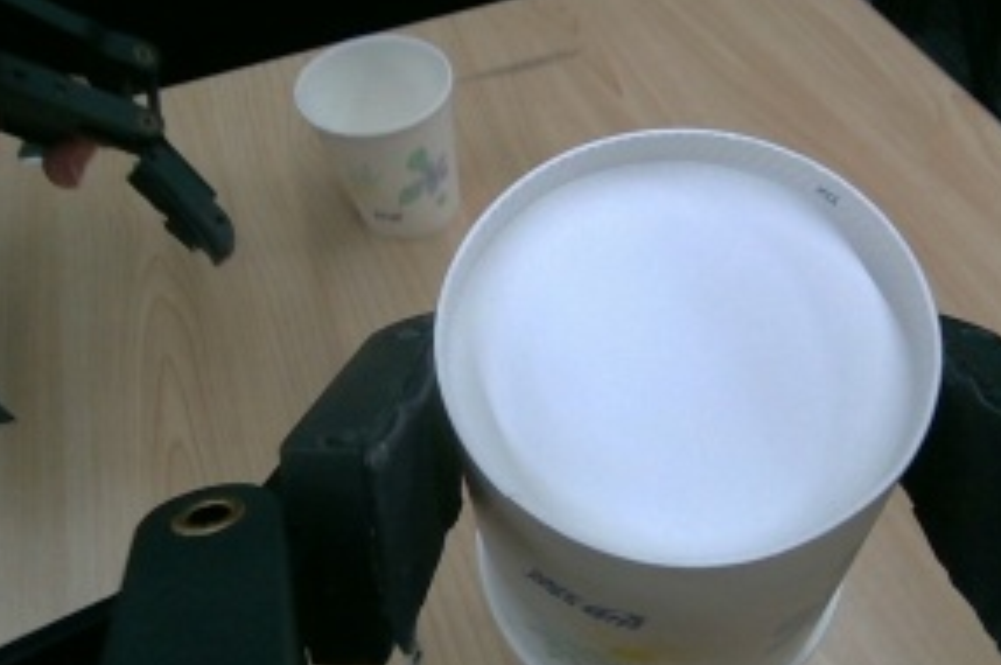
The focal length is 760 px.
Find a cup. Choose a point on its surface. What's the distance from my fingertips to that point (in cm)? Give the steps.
Where the fingertips would meet: pixel (674, 369), depth ≈ 11.2 cm
Cup: pixel (376, 85), depth ≈ 37.9 cm
Ahead = object depth - fingertip depth = 37.9 - 11.2 = 26.7 cm
Right of the fingertips ≈ -12.8 cm
Down from the fingertips ≈ -12.6 cm
Straight-line distance = sqrt(ahead^2 + right^2 + down^2) = sqrt(26.7^2 + (-12.8)^2 + (-12.6)^2) = 32.2 cm
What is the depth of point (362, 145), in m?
0.336
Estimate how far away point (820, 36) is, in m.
0.500
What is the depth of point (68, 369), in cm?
35.7
